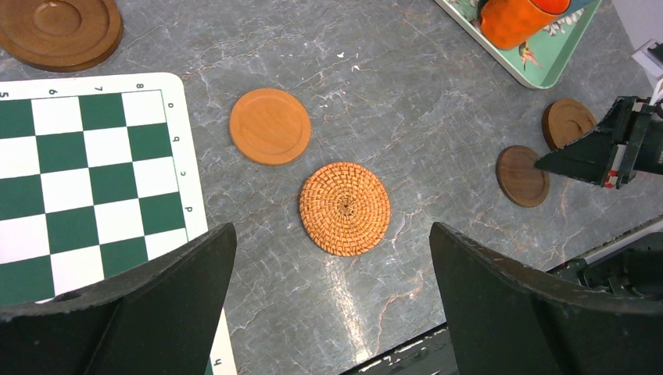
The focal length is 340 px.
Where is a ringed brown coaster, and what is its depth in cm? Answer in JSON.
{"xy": [344, 198], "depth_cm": 38.4}
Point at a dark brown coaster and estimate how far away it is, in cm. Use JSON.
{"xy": [569, 120], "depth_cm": 52.5}
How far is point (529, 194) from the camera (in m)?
0.47
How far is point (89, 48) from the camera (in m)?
0.33
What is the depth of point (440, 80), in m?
0.47
